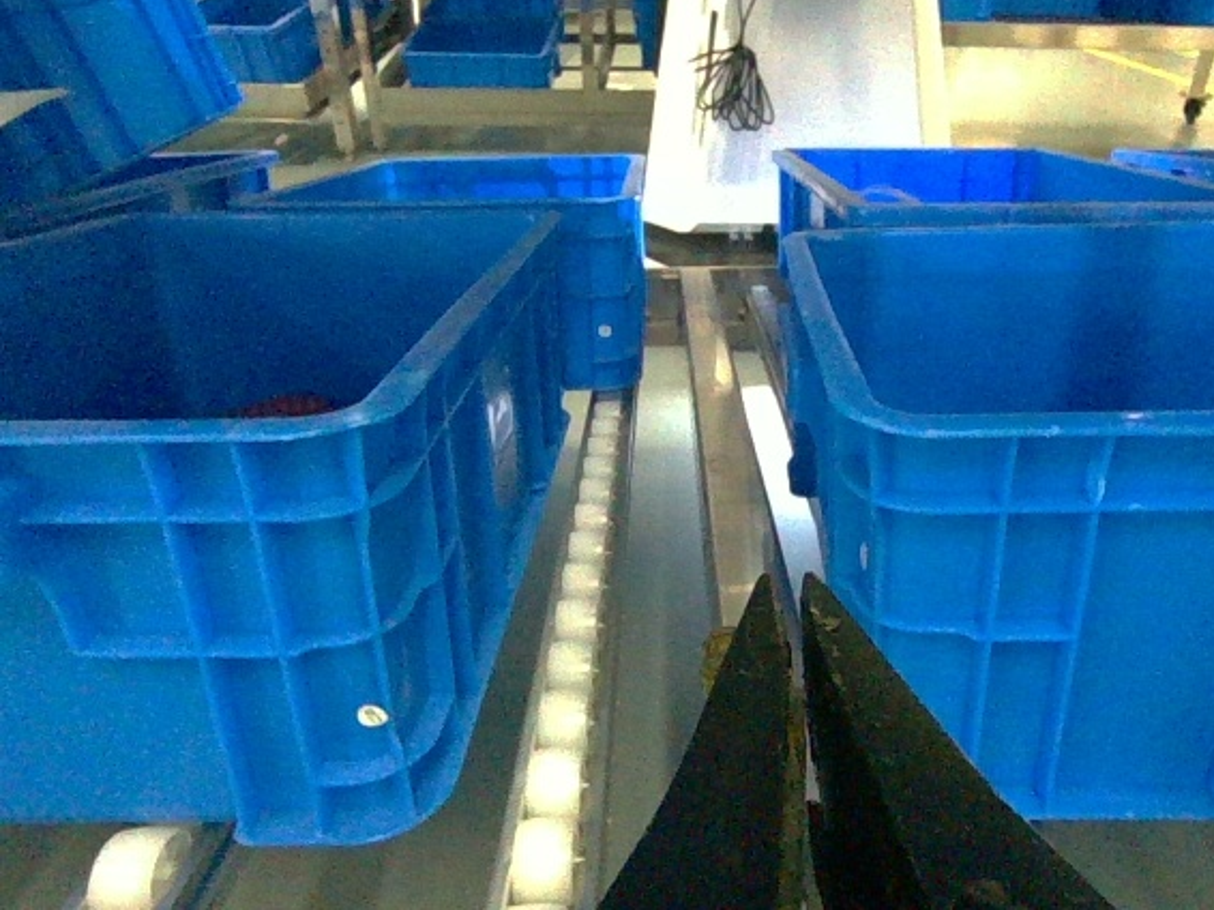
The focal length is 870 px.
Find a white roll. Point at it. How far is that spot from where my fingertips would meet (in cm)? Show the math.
Where the fingertips would meet: at (780, 611), depth ≈ 10.0 cm
White roll: at (545, 844), depth ≈ 32.5 cm
Forward = object depth - fingertip depth = 32.5 - 10.0 = 22.5 cm
Right of the fingertips ≈ -6.9 cm
Down from the fingertips ≈ 13.9 cm
Distance = √(forward² + right² + down²) = √(22.5² + (-6.9)² + 13.9²) = 27.3 cm
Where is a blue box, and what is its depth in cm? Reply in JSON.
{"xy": [230, 578], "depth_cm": 27.1}
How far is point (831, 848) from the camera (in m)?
0.084
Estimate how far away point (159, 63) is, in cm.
88.9
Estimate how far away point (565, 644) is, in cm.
43.8
